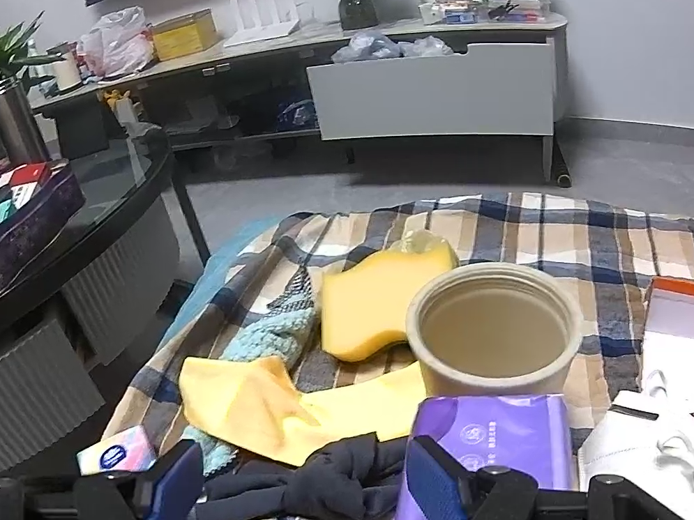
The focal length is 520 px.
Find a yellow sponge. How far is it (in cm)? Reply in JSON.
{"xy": [367, 302], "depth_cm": 33.8}
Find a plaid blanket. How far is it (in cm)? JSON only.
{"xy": [607, 251], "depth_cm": 38.6}
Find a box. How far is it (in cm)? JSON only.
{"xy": [188, 34], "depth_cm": 136.9}
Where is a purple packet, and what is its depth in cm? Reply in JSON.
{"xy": [522, 431], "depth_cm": 18.0}
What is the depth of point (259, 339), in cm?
33.9
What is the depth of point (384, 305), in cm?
33.1
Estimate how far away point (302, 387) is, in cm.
35.0
